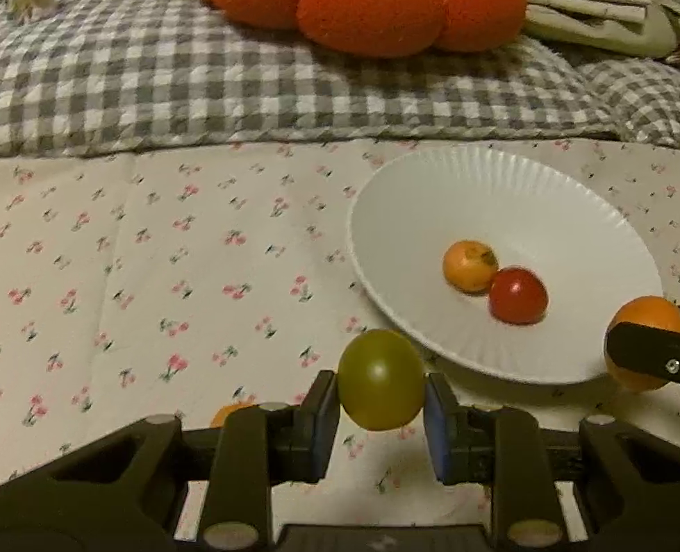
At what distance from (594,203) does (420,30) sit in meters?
0.209

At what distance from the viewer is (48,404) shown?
252 millimetres

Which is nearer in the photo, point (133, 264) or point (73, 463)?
point (73, 463)

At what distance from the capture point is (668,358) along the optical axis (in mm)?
154

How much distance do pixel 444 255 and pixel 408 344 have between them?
0.622 ft

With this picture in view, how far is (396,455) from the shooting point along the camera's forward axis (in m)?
0.254

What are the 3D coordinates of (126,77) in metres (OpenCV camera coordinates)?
(-0.188, -0.170, 0.399)

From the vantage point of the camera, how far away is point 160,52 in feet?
1.358

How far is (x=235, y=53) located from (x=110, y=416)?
324 millimetres

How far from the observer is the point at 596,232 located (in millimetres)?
349

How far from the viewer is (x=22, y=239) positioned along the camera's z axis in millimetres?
335

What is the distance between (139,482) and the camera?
2.90 inches

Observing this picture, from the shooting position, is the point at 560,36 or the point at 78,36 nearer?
the point at 78,36

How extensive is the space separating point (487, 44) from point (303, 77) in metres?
0.183

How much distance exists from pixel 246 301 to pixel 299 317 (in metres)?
0.036

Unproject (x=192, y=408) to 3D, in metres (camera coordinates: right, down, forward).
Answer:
(-0.080, 0.071, 0.265)

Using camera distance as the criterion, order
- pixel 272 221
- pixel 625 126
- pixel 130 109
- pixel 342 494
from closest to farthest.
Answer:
pixel 342 494 → pixel 272 221 → pixel 130 109 → pixel 625 126

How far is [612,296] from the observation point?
31.2 centimetres

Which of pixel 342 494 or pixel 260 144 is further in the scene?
pixel 260 144

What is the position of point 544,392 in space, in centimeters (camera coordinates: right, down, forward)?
(12.0, 7.0, 28.5)

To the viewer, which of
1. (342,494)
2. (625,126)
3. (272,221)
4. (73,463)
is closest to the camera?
(73,463)

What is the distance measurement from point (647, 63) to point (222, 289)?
0.628 metres

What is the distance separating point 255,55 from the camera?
0.430m
